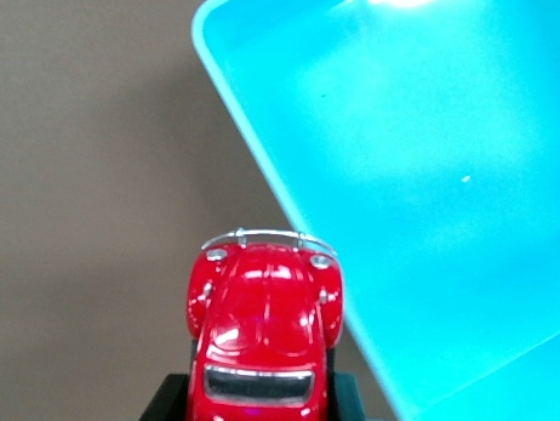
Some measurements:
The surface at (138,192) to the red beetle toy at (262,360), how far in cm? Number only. 21.1
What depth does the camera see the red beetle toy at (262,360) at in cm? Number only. 12.0
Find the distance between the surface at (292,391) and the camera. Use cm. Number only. 11.8
